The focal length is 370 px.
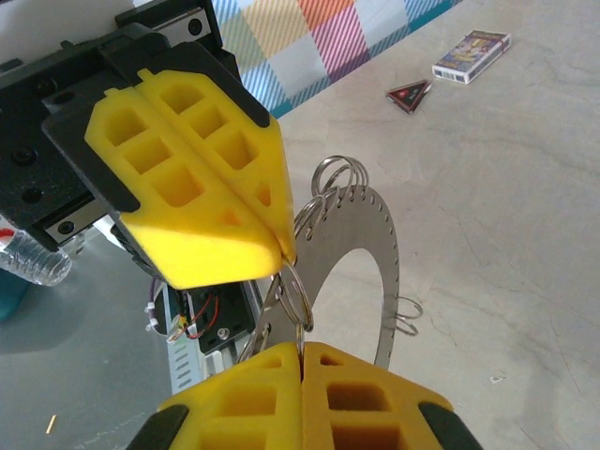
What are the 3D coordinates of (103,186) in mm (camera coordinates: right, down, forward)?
(-47, -10, 90)

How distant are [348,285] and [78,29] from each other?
331mm

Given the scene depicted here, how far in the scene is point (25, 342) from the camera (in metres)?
0.582

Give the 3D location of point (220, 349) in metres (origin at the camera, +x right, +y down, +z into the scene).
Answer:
(-0.086, 0.141, 0.421)

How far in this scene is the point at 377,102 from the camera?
22.10 inches

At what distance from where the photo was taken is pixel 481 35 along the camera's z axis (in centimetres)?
51.8

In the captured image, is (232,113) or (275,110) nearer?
(232,113)

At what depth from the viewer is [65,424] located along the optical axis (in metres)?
0.452

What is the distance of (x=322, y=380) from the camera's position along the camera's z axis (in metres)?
0.072

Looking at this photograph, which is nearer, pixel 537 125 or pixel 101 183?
pixel 101 183

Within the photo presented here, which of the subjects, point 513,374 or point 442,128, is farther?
point 442,128

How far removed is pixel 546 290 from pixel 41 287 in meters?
0.755

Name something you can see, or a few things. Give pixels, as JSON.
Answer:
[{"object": "keyring", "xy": [298, 302]}]

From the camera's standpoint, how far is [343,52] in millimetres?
675

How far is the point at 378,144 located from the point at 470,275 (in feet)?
0.751

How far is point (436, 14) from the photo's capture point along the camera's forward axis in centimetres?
68.6

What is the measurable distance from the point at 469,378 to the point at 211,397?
0.979ft

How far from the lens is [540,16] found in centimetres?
51.8
